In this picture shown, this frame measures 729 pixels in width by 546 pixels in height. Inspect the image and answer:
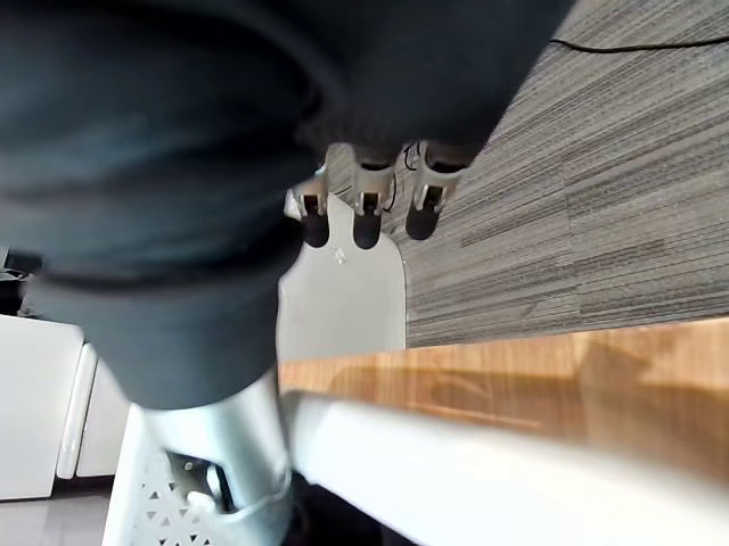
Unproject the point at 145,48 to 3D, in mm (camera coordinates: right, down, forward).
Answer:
(-21, -24, 35)

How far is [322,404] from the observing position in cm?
11.8

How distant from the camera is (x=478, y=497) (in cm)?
8.5

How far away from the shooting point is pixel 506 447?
8.9cm

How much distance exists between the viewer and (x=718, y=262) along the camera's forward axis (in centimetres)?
41.5

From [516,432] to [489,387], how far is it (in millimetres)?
17

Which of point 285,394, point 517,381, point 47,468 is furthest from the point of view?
point 47,468

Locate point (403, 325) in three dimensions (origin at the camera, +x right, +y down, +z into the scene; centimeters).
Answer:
(11.3, 9.5, 79.7)

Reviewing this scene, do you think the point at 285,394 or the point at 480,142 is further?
the point at 285,394

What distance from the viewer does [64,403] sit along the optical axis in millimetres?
405

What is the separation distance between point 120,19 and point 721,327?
16.0 cm

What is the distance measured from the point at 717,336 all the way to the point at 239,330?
0.14 m

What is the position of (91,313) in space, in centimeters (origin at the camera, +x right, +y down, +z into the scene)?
(-5.3, 0.6, 6.9)

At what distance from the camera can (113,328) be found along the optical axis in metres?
0.07

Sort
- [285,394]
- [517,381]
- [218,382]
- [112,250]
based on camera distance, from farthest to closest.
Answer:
1. [285,394]
2. [517,381]
3. [218,382]
4. [112,250]

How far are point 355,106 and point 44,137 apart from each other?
0.04 m

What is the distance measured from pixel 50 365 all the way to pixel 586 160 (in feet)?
2.69

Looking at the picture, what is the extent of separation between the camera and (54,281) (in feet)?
0.21

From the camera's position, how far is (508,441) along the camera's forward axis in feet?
0.29

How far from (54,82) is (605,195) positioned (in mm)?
661

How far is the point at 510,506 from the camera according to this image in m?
0.08

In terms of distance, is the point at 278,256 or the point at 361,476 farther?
the point at 361,476
